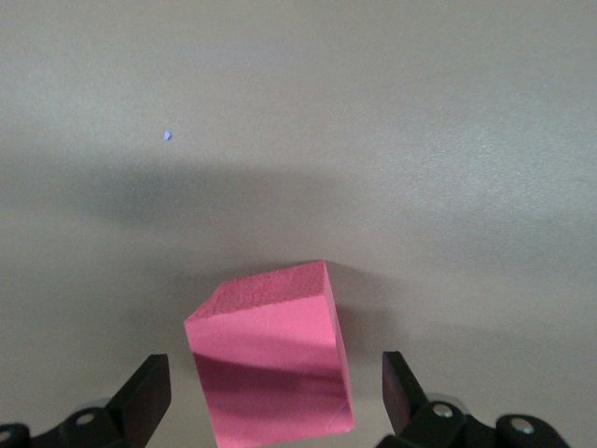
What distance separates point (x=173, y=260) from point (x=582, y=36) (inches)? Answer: 9.6 inches.
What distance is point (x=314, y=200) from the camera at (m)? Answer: 0.198 metres.
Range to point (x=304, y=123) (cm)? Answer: 19.4 centimetres.
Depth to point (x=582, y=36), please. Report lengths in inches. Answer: 7.0 inches.
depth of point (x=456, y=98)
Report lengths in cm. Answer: 18.6 centimetres.
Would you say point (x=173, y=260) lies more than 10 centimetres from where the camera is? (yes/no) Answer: Yes.
